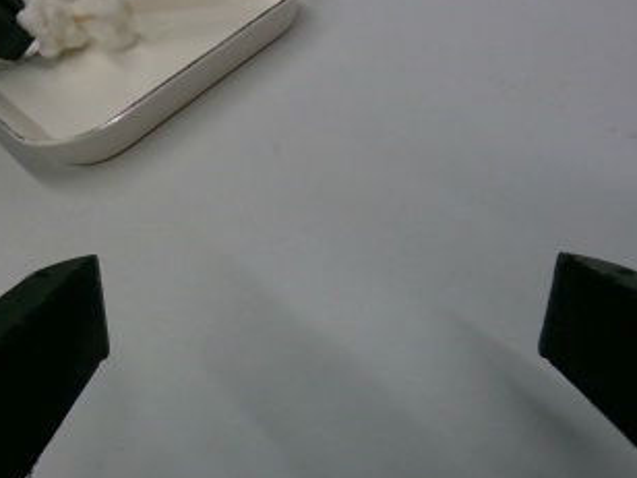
Input: What depth would a depth sensor at the camera report for pixel <156, 218>?
1) 8.6 cm
2) 15.1 cm
3) 4.8 cm
4) 2.7 cm
Output: 2)
Input: Relative to the camera, is the tray seen at <185, 83> farther off than pixel <222, 234>?
1) Yes
2) No
Output: 1)
Input: Camera distance of pixel <311, 27>?
1) 11.5 cm
2) 20.9 cm
Output: 2)
Input: What's the distance to pixel <571, 263> from the camera position?
1) 13.2 cm
2) 8.5 cm
Output: 2)
